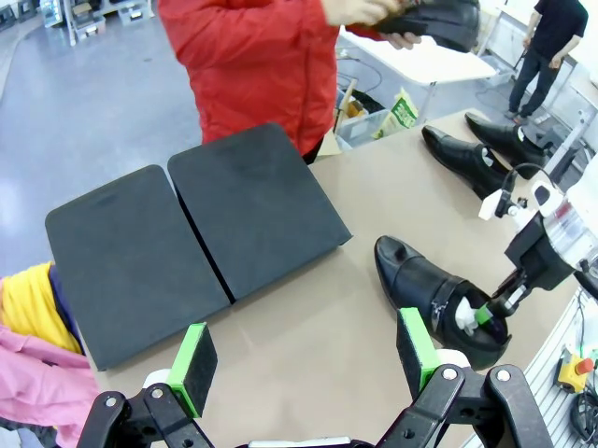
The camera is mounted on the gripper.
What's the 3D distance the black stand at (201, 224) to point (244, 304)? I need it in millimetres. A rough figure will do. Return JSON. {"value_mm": 143}
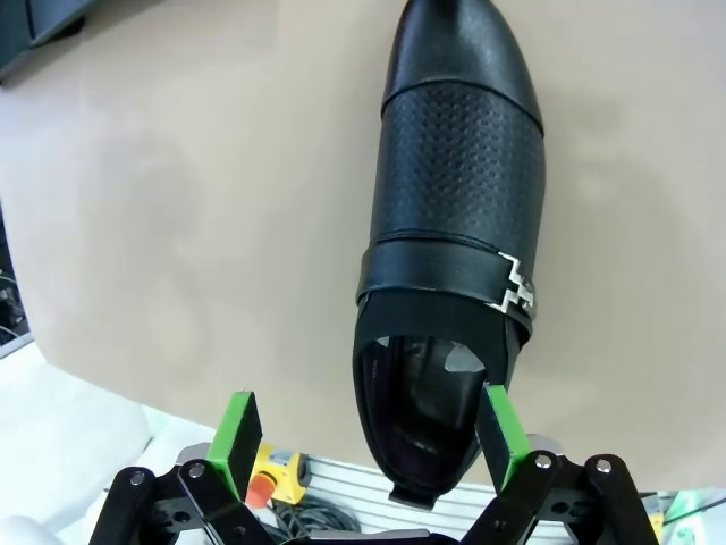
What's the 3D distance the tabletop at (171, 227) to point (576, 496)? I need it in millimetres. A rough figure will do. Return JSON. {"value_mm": 320}
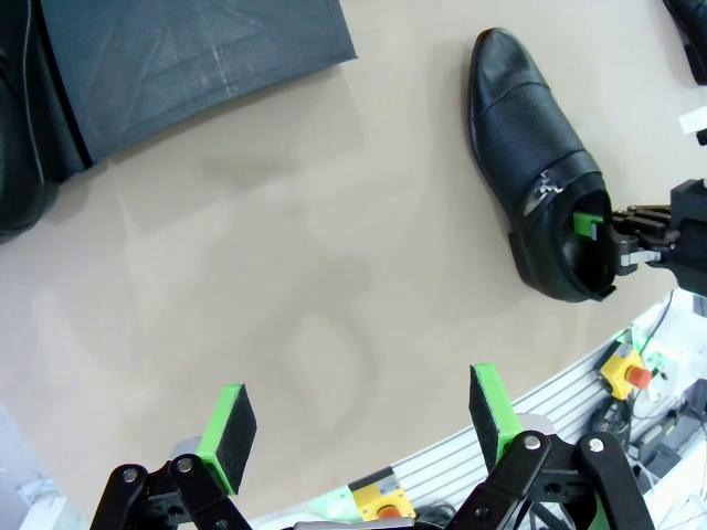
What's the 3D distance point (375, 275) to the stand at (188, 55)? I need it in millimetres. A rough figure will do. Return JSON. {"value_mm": 245}
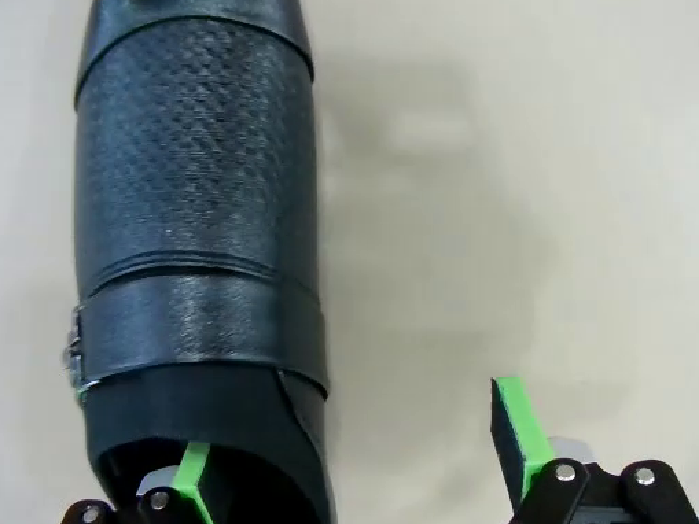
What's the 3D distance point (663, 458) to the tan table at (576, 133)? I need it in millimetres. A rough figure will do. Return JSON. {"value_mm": 205}
